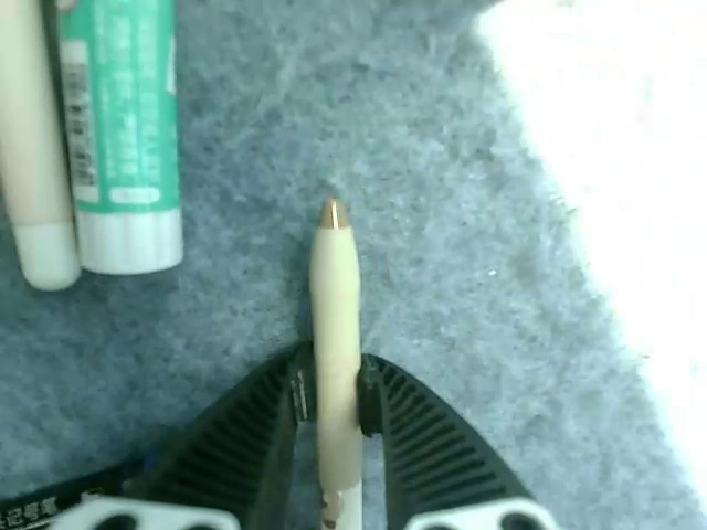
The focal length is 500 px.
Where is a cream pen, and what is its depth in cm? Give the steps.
Pixel: (334, 299)
Edges: (315, 364), (360, 364)
Size in the image = 360 − 315 = 45 px
Physical size ≈ 1.0 cm
Depth = focal length × physical size / size in the image = 500 × 1.0 / 45 = 11.1 cm
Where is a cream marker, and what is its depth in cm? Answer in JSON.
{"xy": [33, 145], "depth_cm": 9.8}
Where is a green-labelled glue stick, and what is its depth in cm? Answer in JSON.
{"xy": [123, 123], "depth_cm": 8.9}
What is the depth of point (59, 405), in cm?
12.4
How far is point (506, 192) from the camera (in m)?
0.11
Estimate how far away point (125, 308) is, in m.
0.12
